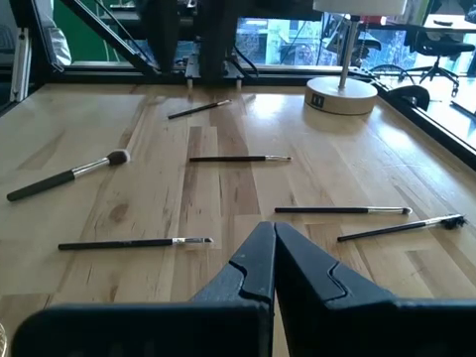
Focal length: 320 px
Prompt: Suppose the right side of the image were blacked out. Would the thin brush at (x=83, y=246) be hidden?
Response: no

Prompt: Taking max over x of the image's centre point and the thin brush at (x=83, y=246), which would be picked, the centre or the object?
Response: the centre

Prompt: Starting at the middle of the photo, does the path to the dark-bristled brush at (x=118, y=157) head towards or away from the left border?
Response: towards

